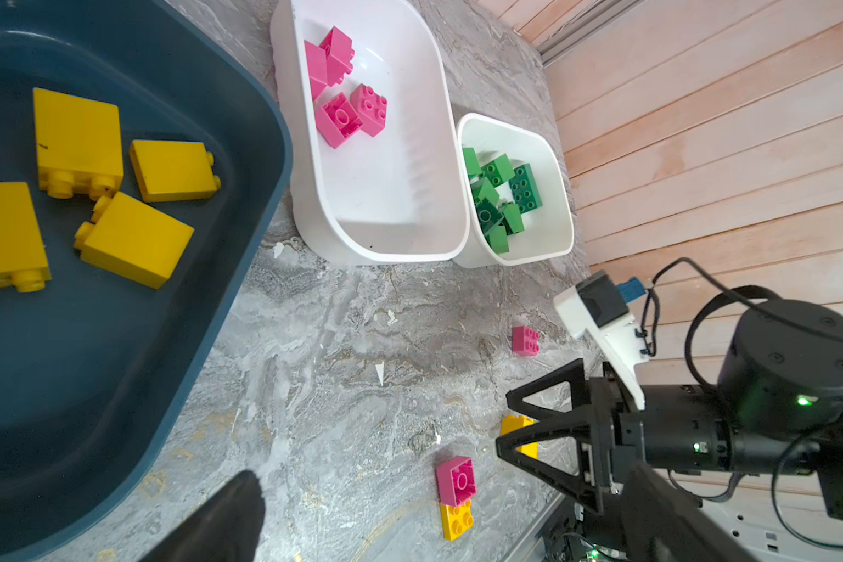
How far is the pink cube at pixel (457,488) displaced sideways from the gripper fingers? Report lengths in metres. Answer: 0.019 m to the right
I need to line up with the yellow cube at pixel (135,241). How far sideways? Report lengths in metres. Answer: 0.161 m to the left
Should the arm shift up or down, in the image from its camera, to be aimed at the pink brick at pixel (337,116)? Answer: up
What lateral offset do the fingertips have to make up to be aligned with the pink brick at pixel (337,116)? Report lengths in metres. Answer: 0.087 m to the left
How much do I need to move up or down, in my own frame, to center the gripper on the yellow cube at pixel (135,241)? Report lengths in metres. Answer: 0.014 m up
how much further forward from the fingertips to the yellow cube at pixel (135,241)
Report lengths in metres. Answer: 0.125 m
